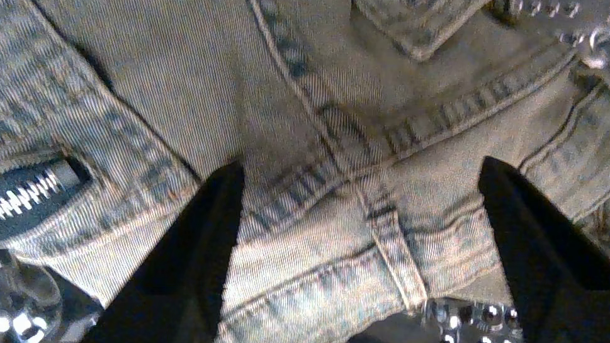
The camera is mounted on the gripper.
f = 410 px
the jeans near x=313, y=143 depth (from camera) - 5.4 inches
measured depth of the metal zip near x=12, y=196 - 4.5 inches
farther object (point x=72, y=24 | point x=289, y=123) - point x=289, y=123
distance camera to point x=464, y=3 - 6.0 inches
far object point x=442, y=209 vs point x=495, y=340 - point x=495, y=340
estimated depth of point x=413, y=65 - 5.9 inches
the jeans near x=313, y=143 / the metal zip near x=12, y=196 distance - 3.5 inches
